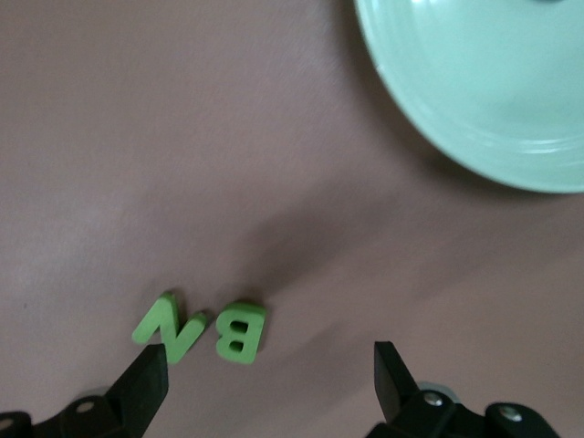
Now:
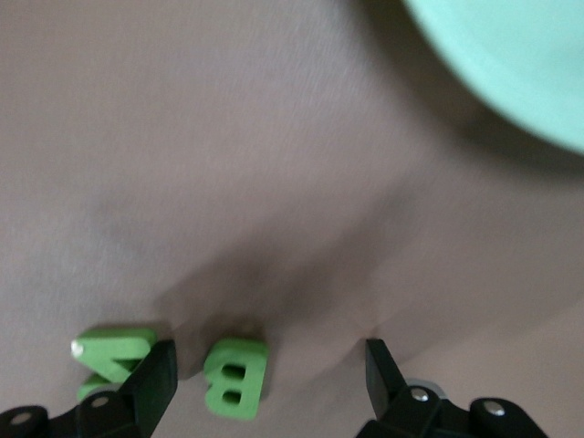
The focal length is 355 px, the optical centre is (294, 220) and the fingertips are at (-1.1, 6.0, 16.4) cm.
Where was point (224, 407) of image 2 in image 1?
[229, 353]
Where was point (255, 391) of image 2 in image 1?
[255, 342]
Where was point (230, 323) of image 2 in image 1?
[239, 290]
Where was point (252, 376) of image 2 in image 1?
[253, 331]
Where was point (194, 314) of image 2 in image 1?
[212, 282]
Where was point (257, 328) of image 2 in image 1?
[259, 295]
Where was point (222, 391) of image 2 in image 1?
[229, 341]
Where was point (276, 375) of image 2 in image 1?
[272, 331]
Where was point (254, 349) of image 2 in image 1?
[255, 311]
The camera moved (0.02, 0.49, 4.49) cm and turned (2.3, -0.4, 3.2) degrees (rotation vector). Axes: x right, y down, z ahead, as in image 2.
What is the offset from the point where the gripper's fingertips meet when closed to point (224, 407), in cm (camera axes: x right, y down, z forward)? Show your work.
In image 1: (229, 353)
Lens distortion: small
Without the rotation = (229, 353) rotated by (-2.3, 0.4, -3.2) degrees = (239, 373)
Parallax in y = 373 − 407 = -34 px
Pixels from centre = 373 − 220 = 153 px
Depth = (focal length × move down − pixels from centre × move ahead) / parallax = (355 × 0.49 − 153 × 4.49) / (-34) = (173.95 − 686.97) / (-34) = -513.02 / (-34) = 15.1 cm
Right of the camera = (x − centre x) × depth / focal length = (224 − 294) × 15.1 / 355 = -3.0 cm
Down from the camera = (y − centre y) × depth / focal length = (407 − 220) × 15.1 / 355 = 8.0 cm
Offset = (right, down, depth) − fingertips = (-3.0, 8.0, 15.1) − (-1.1, 6.0, 16.4) = (-1.9, 2.0, -1.3) cm
Would closing now pinch that exact spot? no
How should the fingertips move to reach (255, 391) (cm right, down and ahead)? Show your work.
In image 1: (255, 342)
Lens distortion: small
Without the rotation = (255, 342) rotated by (-2.3, 0.4, -3.2) degrees = (264, 360)
Parallax in y = 360 − 391 = -31 px
Pixels from centre = 360 − 220 = 140 px
Depth = (focal length × move down − pixels from centre × move ahead) / parallax = (355 × 0.49 − 140 × 4.49) / (-31) = (173.95 − 628.6) / (-31) = -454.65 / (-31) = 14.7 cm
Right of the camera = (x − centre x) × depth / focal length = (255 − 294) × 14.7 / 355 = -1.6 cm
Down from the camera = (y − centre y) × depth / focal length = (391 − 220) × 14.7 / 355 = 7.1 cm
Offset = (right, down, depth) − fingertips = (-1.6, 7.1, 14.7) − (-1.1, 6.0, 16.4) = (-0.5, 1.1, -1.7) cm
Would closing now pinch that exact spot? yes
